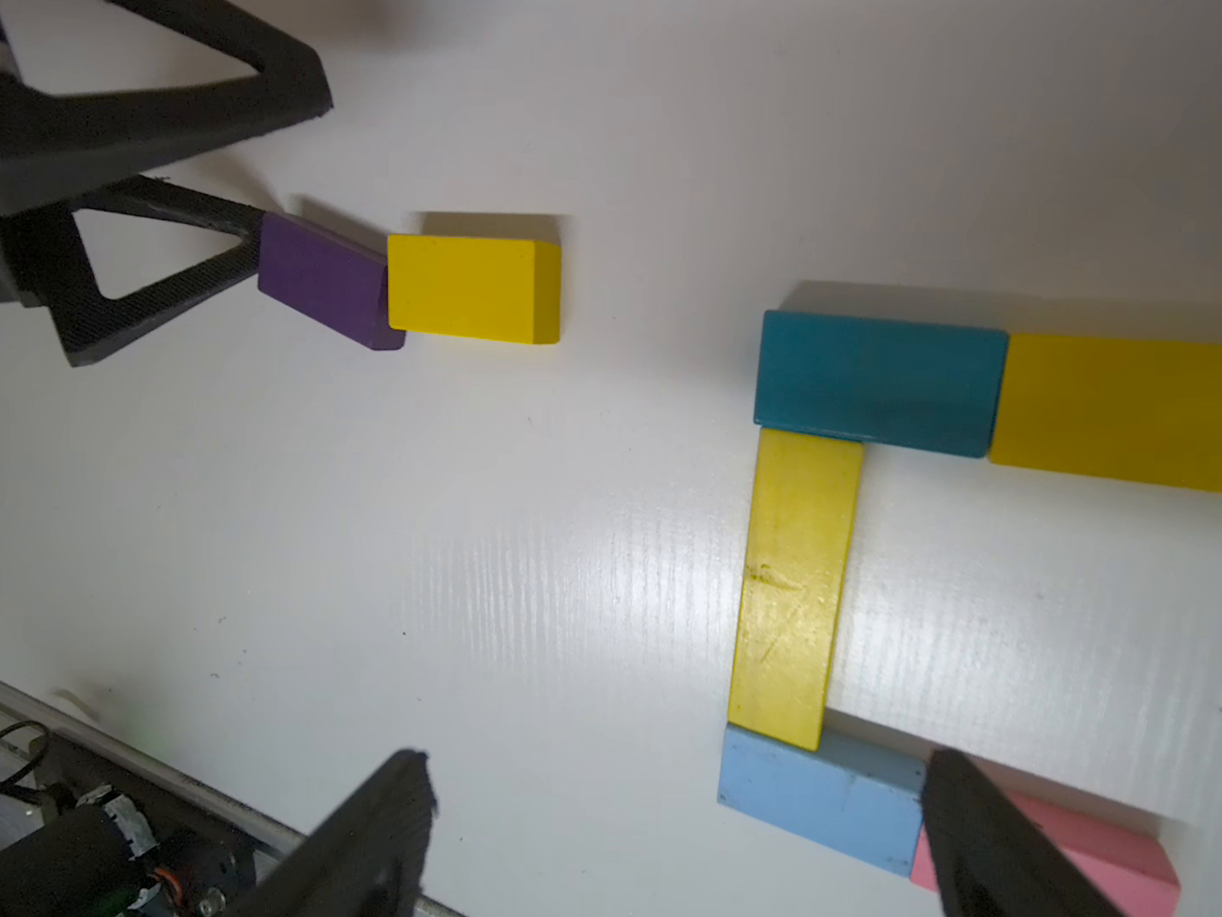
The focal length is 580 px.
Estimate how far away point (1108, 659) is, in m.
0.153
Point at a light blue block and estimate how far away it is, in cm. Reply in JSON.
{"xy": [817, 800], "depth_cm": 17.5}
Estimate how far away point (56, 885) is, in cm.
30.3
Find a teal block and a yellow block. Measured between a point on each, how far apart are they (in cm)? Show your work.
Teal block: pixel (881, 380), depth ≈ 14.8 cm
Yellow block: pixel (1164, 414), depth ≈ 12.9 cm
Gap in the image plane ≈ 5.7 cm
Depth gap = 14.8 - 12.9 = 1.9 cm
Distance = sqrt(gap in the image plane^2 + depth gap^2) = sqrt(5.7^2 + 1.9^2) = 6.0 cm
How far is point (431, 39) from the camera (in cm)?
18.7
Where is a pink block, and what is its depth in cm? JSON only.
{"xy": [1121, 868], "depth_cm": 15.0}
